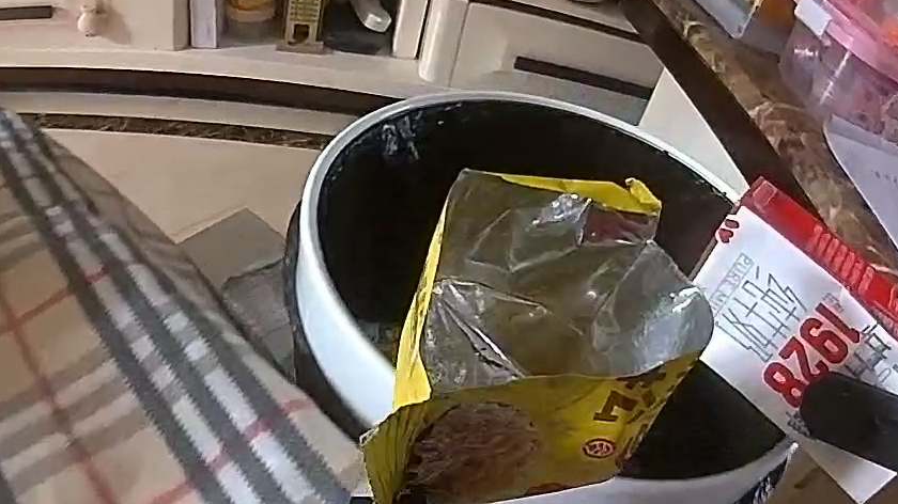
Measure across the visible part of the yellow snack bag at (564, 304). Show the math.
Physical span ~ 5.9 cm
Edges: (499, 499), (606, 182)
Span in pixels = sqrt((606 - 499)**2 + (499 - 182)**2) = 335 px
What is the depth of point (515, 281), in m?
0.101
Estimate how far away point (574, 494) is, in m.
0.167
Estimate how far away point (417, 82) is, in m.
1.076
